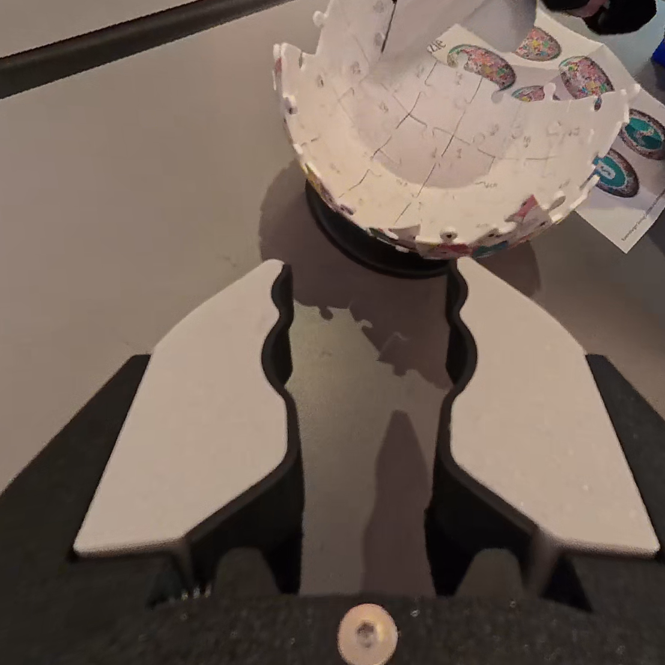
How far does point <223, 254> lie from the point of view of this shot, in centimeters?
20.4 cm from the camera.
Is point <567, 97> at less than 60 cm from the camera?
yes
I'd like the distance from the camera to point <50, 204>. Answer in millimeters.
It's 200 mm away.
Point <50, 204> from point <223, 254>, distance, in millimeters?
Around 69 mm, point to point.
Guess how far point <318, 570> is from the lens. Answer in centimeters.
Roughly 16.3 cm from the viewpoint.
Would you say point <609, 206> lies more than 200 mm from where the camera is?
yes
